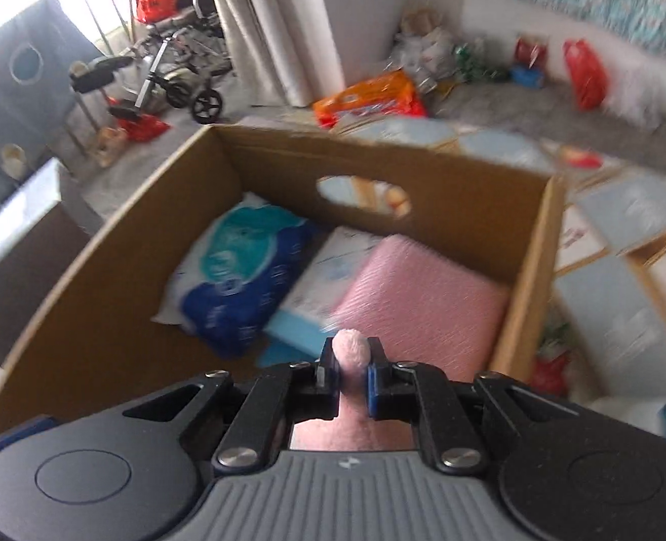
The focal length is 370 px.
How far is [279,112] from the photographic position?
1596mm

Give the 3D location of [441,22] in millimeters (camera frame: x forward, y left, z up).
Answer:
(1448, -496, 1158)

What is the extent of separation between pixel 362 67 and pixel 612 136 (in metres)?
1.043

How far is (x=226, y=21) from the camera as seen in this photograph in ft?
4.295

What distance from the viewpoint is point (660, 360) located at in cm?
22.8

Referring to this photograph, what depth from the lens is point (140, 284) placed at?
0.927ft

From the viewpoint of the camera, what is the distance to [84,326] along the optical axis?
238 mm

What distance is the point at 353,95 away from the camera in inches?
52.92

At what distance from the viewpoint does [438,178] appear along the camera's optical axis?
0.831 feet

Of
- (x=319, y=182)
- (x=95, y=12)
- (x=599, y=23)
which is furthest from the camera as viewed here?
(x=95, y=12)

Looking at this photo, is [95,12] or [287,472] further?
[95,12]

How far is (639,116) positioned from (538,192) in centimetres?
144.7

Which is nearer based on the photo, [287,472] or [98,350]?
[287,472]

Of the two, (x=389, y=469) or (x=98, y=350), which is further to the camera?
(x=98, y=350)

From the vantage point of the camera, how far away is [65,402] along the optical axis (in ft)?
0.730

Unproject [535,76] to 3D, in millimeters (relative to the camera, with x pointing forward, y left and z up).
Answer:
(1294, -852, 822)

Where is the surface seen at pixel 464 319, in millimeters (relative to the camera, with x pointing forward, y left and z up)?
(240, -87, -33)

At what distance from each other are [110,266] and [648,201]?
21.15 inches

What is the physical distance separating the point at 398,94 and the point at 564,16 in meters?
0.831

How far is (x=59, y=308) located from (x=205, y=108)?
1672 millimetres

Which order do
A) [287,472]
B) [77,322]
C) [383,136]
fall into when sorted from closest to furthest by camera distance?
[287,472] → [77,322] → [383,136]

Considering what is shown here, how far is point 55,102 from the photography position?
1621 millimetres

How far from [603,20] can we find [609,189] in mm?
1339
